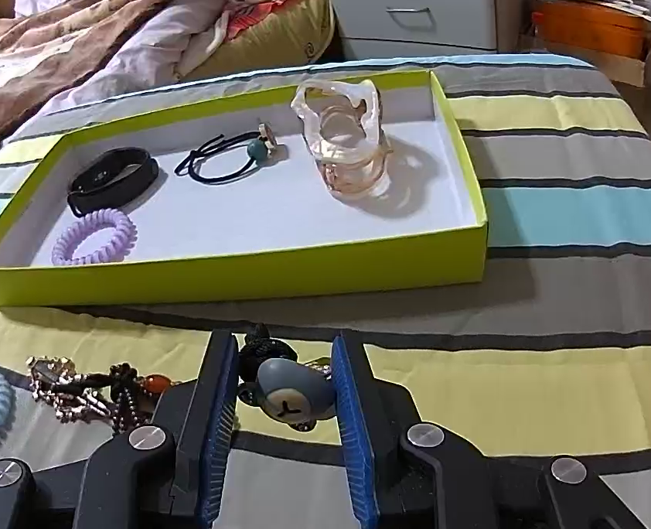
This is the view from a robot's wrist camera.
**Question:** Which has the larger distance to the camera, point <446, 131> or the blue-grey bear charm at <288, 391>?
Options: point <446, 131> | the blue-grey bear charm at <288, 391>
**Answer:** point <446, 131>

**Question:** Which lies at a shorter distance from the camera: point <36, 407> or point <76, 161>?
Options: point <36, 407> | point <76, 161>
**Answer:** point <36, 407>

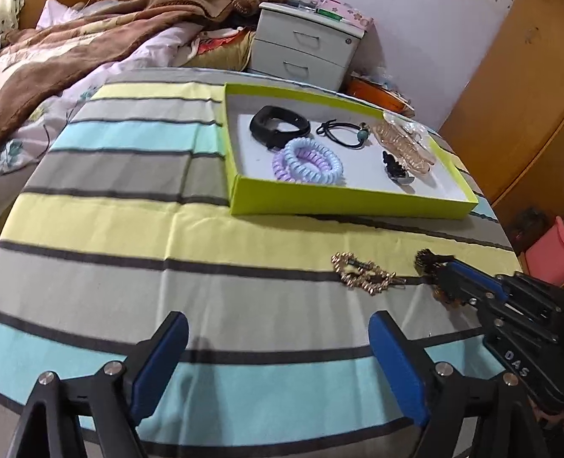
**Question:** Which has the larger distance to the camera, point <418, 92> or point <367, 314>?
Options: point <418, 92> | point <367, 314>
**Answer:** point <418, 92>

**Question:** Which lies at a shorter distance from the camera: point <371, 29> or the striped tablecloth at <120, 223>?
Options: the striped tablecloth at <120, 223> | point <371, 29>
**Answer:** the striped tablecloth at <120, 223>

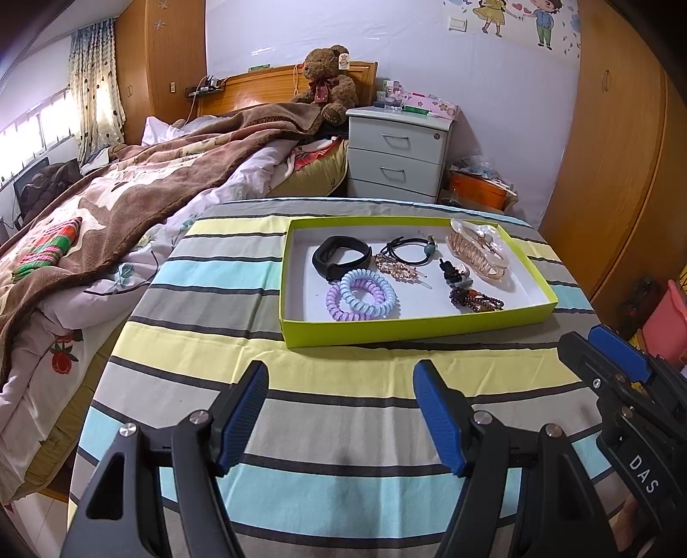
**Question:** Which has the larger distance to the camera, point <331, 434> or the striped tablecloth at <326, 378>?
Options: the striped tablecloth at <326, 378> | point <331, 434>
**Answer:** the striped tablecloth at <326, 378>

**Question:** Which lies at a shorter distance from the camera: point <386, 228> or point <143, 342>?
Options: point <386, 228> | point <143, 342>
**Answer:** point <143, 342>

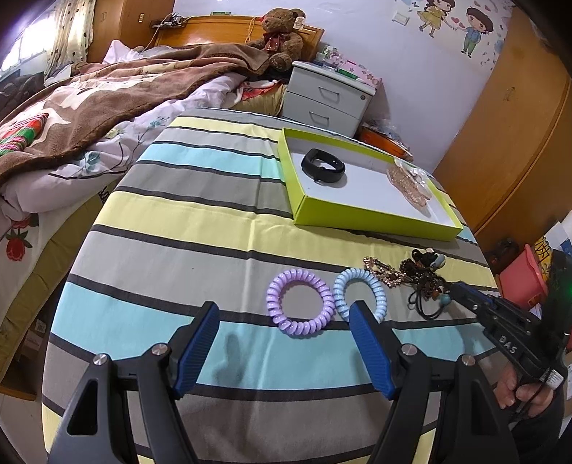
**Question:** Which has the larger distance to the camera, point <175, 174> or point <468, 175>?
Options: point <175, 174> | point <468, 175>
**Answer:** point <468, 175>

**Question:** Which lies at a shorter distance from the camera: point <210, 284> or point <341, 150>?
Options: point <341, 150> | point <210, 284>
**Answer:** point <210, 284>

